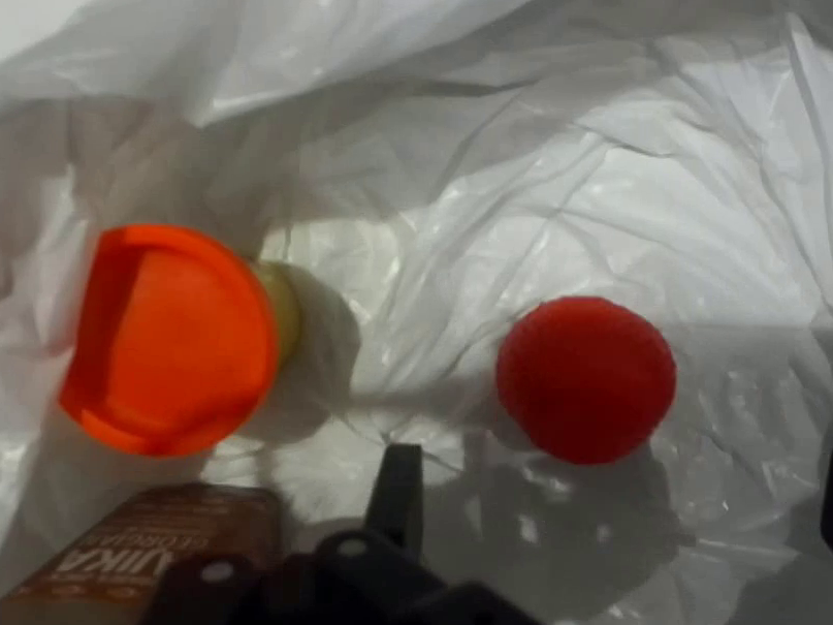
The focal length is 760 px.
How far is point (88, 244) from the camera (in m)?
0.150
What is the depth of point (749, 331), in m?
0.212
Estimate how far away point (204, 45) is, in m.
0.126
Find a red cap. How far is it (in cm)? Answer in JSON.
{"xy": [175, 360], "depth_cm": 16.5}
